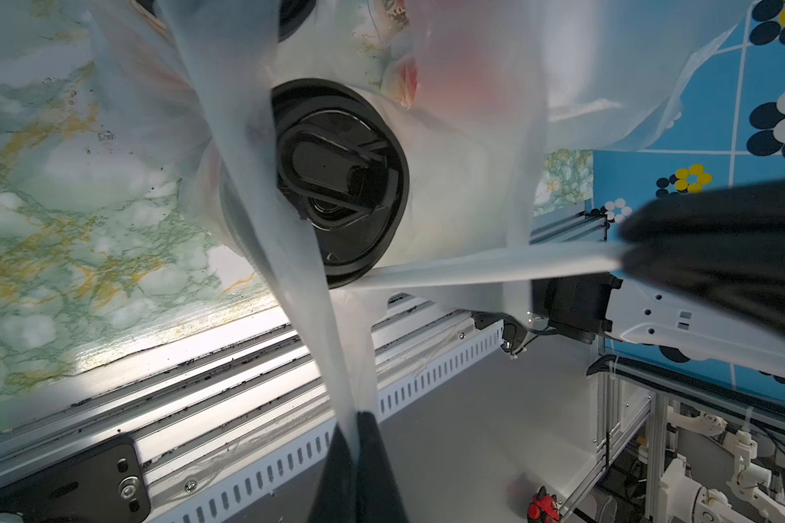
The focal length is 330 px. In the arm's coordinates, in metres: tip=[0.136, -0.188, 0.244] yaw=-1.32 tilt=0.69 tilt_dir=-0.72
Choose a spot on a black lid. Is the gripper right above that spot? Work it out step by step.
Black lid: at (341, 161)
Going straight down, the gripper lands at: (196, 281)
Error right in the picture ≈ 0.028 m
Error up in the picture ≈ 0.076 m
Picture right, in the arm's axes = (cos(yaw), sin(yaw)) = (cos(-1.32), sin(-1.32)) = (0.248, -0.969)
Picture up, in the arm's axes = (-sin(yaw), cos(yaw)) = (0.969, 0.248)
Move = error right × picture right + error up × picture up = 0.028 × (0.248, -0.969) + 0.076 × (0.969, 0.248) = (0.081, -0.008) m
New position = tip + move = (0.136, -0.188) + (0.081, -0.008) = (0.217, -0.196) m
Length of the move = √(0.081² + (-0.008)²) = 0.081 m
Lined up (within 0.02 m)? 0.081 ≥ 0.02, so no
